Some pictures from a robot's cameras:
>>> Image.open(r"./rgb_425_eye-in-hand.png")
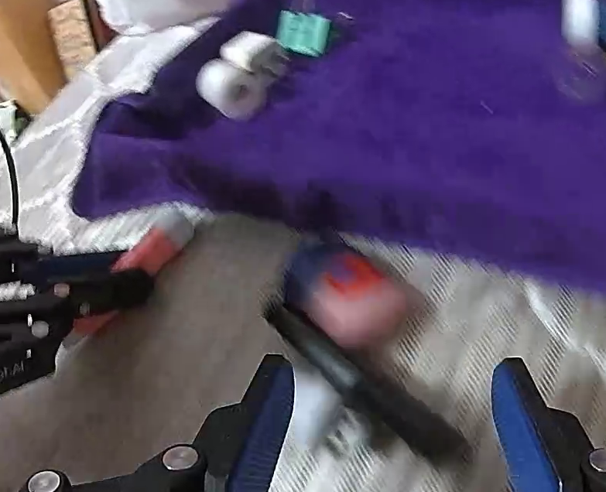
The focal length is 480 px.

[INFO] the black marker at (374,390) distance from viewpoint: 0.137 meters
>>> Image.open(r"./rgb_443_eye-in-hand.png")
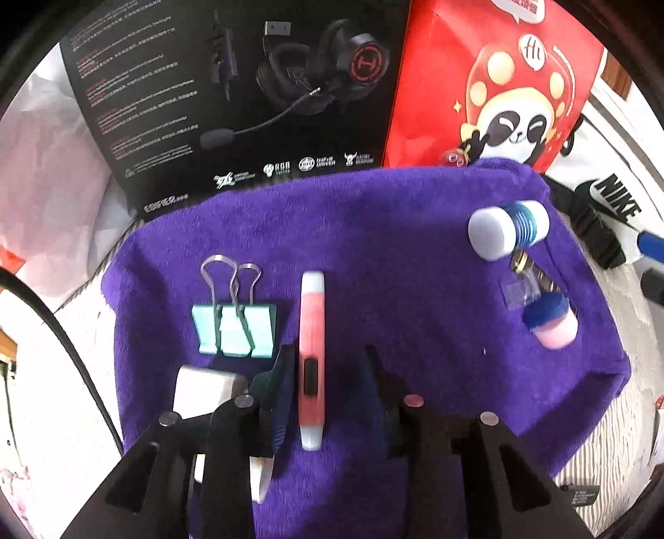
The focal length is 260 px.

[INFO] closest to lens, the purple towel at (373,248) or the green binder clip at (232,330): the green binder clip
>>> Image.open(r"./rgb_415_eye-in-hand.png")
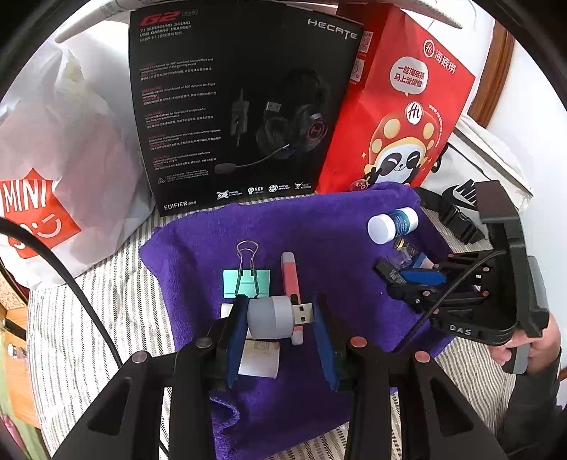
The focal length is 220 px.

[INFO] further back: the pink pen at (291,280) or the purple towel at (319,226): the purple towel
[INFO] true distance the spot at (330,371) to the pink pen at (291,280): 0.127 meters
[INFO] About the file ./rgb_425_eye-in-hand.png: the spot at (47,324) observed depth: 0.159 meters
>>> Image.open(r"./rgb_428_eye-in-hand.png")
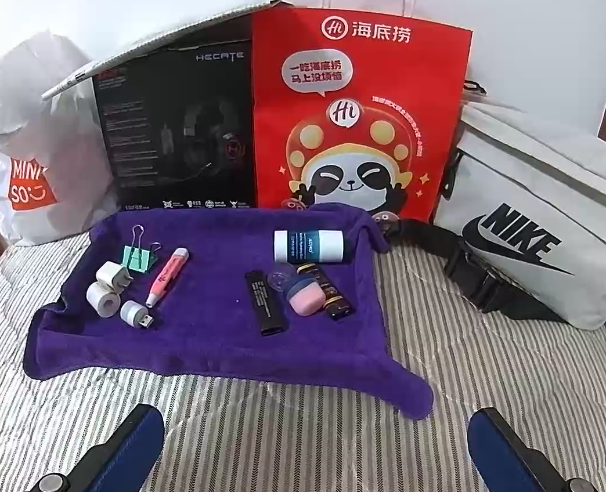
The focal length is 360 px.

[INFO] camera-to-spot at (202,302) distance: 0.355 meters
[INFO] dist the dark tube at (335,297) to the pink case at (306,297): 0.032 meters
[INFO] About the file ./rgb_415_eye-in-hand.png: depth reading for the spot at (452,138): 0.261 meters
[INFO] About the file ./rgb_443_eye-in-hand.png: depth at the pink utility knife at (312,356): 0.114 meters
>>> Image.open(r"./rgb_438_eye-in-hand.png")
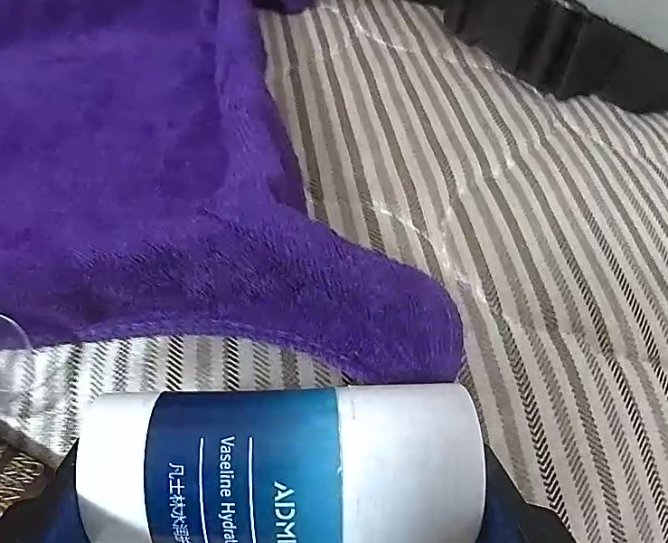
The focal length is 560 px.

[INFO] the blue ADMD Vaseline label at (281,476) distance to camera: 0.091 meters
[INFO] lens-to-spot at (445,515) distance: 0.091 meters
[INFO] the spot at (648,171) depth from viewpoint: 0.203 meters
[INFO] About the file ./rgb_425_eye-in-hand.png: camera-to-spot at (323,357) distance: 0.148 meters
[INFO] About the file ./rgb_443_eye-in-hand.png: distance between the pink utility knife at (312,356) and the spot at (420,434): 0.063 meters
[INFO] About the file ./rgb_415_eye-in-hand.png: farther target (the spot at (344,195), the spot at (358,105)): the spot at (344,195)
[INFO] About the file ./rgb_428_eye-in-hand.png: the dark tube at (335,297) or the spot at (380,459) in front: the spot at (380,459)
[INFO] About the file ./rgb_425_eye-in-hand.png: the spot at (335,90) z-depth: 0.258 meters
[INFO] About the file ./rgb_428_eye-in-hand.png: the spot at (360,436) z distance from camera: 0.249 meters
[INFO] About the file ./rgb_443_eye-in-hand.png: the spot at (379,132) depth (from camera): 0.163 meters
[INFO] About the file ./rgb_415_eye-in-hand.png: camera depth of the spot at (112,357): 0.136 meters
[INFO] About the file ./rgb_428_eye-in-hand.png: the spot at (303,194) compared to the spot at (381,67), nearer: the spot at (381,67)
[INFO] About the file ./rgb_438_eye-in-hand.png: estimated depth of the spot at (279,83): 0.231 meters
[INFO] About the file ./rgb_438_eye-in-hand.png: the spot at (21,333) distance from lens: 0.144 meters
